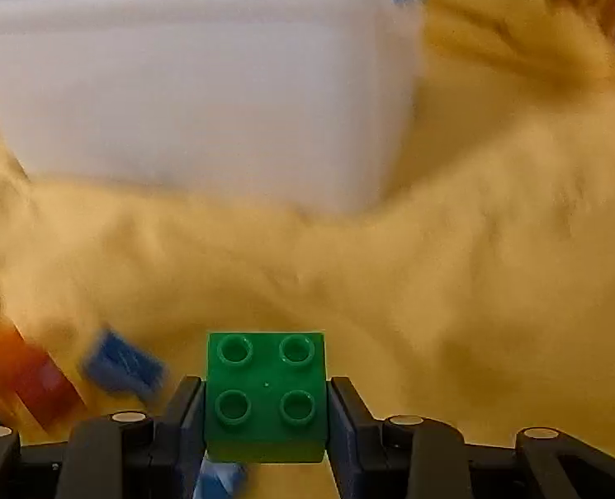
Pixel (277, 231) appears at a camera distance of 31.1 centimetres.
The depth of pixel (232, 200) is 32.7 centimetres.
A string stretched from pixel (253, 132) to pixel (584, 209) would measure 17.0 centimetres.
Of pixel (192, 345) and pixel (577, 20), the lower depth value goes to pixel (192, 345).
